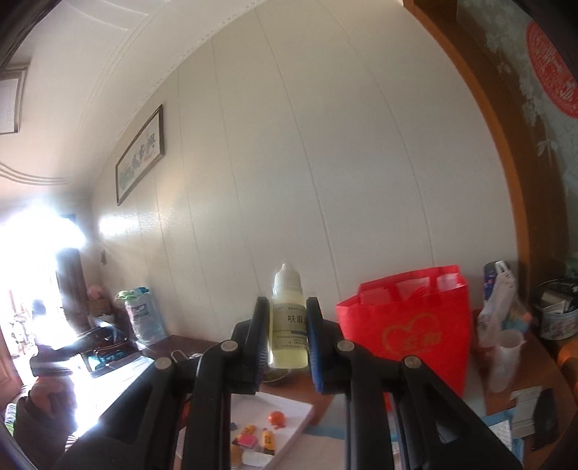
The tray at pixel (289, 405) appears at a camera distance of 46.6 centimetres.
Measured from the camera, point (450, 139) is 58.2 centimetres away.
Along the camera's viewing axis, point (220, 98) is 105.1 centimetres out.
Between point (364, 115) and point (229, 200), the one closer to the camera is point (364, 115).
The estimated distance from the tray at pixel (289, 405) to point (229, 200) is 93.2 centimetres.
